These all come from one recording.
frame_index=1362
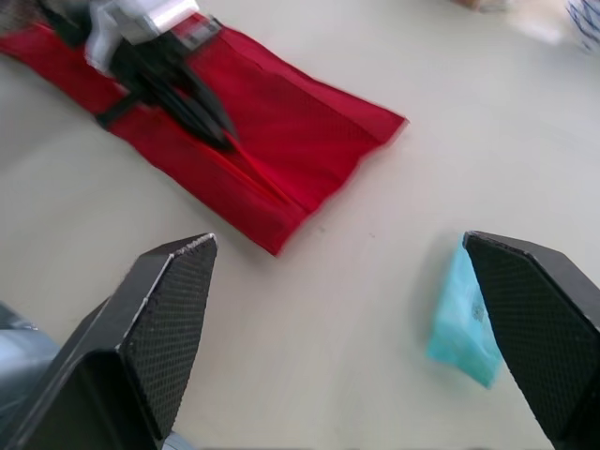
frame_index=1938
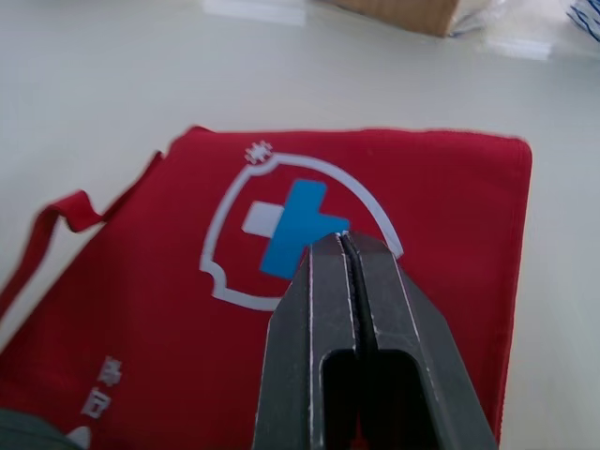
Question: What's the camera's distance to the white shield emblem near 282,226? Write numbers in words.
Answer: thirteen centimetres

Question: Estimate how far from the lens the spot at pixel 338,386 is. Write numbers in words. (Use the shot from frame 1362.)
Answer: twenty-one centimetres

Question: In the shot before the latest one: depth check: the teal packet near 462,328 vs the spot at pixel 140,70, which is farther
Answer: the spot at pixel 140,70

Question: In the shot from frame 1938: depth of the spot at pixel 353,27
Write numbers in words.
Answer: thirty-eight centimetres

